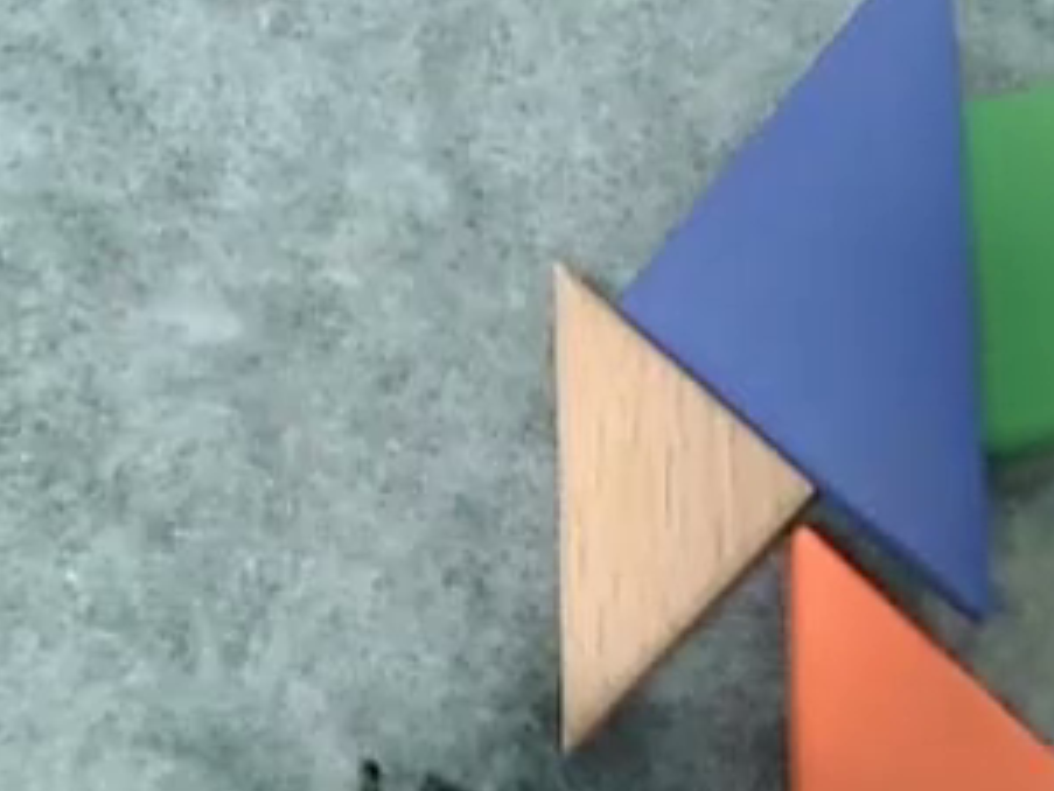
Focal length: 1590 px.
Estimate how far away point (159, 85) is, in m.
0.15
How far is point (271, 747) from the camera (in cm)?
14.1
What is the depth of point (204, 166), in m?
0.15
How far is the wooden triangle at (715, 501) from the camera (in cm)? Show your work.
Real size ~ 2.2 cm
Opposite edges: (557, 505), (809, 500)
Size in pixels = sqrt((809 - 557)**2 + (505 - 500)**2) = 252 px
Distance from the camera = focal length * real size / size in pixels = 1590 * 2.2 / 252 = 13.9 cm
